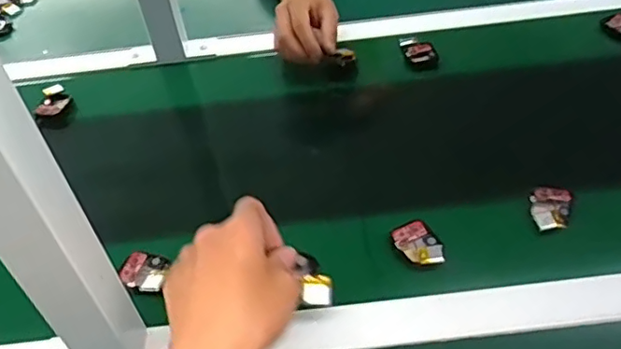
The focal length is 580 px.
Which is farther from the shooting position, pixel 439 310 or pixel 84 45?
pixel 84 45

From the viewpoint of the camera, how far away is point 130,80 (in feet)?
2.55

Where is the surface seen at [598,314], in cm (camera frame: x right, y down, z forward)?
(22.8, 11.0, 46.1)

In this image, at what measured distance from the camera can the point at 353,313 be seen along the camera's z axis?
0.48m

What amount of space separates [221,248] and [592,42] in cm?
62.4

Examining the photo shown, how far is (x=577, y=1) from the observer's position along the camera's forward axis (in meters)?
0.76

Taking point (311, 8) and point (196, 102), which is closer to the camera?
point (311, 8)

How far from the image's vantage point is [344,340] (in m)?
0.47

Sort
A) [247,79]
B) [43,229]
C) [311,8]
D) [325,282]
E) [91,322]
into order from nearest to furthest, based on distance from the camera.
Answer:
1. [43,229]
2. [91,322]
3. [325,282]
4. [311,8]
5. [247,79]

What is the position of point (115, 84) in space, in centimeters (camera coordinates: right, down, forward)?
(-26.0, -12.0, 77.4)

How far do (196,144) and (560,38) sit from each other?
20.91 inches

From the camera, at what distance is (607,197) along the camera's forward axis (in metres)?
0.57

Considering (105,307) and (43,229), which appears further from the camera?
(105,307)

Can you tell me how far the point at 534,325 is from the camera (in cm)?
45.2

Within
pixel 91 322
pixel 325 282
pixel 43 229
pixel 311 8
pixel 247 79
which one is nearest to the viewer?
pixel 43 229

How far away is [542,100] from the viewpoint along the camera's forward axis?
2.541ft

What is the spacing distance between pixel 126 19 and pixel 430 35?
463 millimetres

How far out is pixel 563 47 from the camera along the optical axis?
0.77m

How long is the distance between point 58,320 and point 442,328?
0.924 ft

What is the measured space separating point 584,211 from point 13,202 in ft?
1.69

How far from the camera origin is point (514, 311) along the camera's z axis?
457 millimetres

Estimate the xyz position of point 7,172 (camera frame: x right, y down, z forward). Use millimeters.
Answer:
(-157, -1, 302)

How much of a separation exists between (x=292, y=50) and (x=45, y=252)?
0.42 m
